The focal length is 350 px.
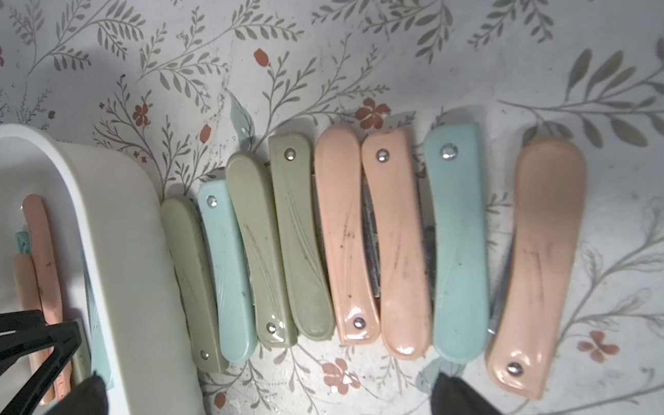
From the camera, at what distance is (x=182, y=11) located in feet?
0.601

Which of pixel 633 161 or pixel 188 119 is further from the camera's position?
pixel 188 119

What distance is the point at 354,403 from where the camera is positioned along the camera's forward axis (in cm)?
18.8

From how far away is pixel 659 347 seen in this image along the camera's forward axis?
0.155 meters

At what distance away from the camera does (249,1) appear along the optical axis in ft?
0.573

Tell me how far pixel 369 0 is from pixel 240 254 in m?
0.133

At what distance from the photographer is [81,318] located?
0.739 feet

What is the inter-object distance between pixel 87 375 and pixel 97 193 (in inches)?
6.17

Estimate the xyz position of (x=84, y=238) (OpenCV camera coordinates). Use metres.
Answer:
(-0.110, 0.013, 0.138)

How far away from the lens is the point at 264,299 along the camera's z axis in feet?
0.597

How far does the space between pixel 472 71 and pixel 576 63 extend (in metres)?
0.035

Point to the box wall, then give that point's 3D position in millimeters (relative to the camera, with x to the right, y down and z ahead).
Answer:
[139, 271], at (-100, 31, 166)

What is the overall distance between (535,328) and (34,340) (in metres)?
0.244

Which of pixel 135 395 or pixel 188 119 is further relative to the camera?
pixel 188 119

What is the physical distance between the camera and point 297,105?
17.5 centimetres

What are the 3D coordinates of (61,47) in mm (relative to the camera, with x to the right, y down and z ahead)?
(-183, -101, 205)

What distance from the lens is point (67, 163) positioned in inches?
5.41
